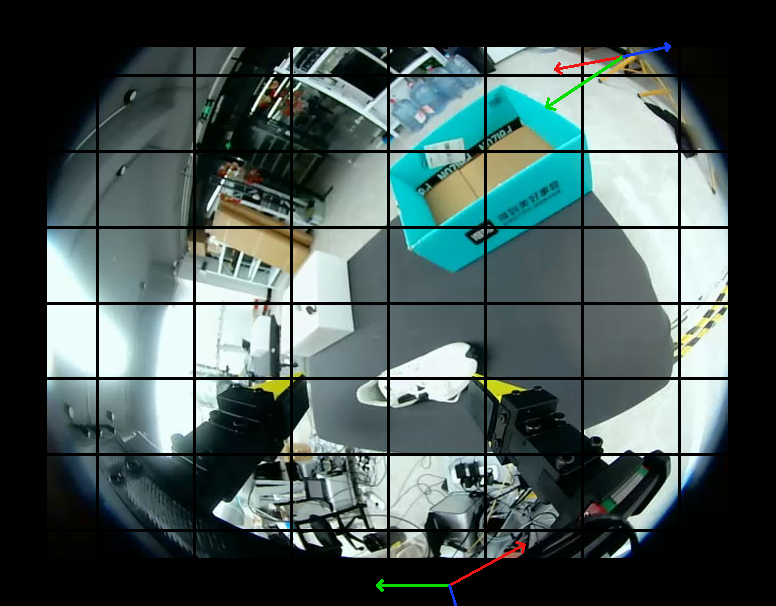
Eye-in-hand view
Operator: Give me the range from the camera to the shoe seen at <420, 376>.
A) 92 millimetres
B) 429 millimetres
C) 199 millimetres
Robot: B)
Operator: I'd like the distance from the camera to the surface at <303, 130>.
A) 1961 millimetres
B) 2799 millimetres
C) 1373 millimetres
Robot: B)
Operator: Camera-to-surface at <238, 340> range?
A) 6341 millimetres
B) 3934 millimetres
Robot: B)
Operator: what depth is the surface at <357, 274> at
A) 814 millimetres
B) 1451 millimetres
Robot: A)
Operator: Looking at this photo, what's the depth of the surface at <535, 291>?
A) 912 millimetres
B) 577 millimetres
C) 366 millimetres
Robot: C)
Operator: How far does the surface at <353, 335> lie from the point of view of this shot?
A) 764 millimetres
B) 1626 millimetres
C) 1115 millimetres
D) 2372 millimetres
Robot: A)
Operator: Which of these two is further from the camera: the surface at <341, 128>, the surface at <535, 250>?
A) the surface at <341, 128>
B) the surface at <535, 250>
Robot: A)
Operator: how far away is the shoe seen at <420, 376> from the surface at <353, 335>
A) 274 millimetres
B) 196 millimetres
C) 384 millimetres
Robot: C)
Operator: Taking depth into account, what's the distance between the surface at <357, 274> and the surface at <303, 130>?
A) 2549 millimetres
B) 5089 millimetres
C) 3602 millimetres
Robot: C)
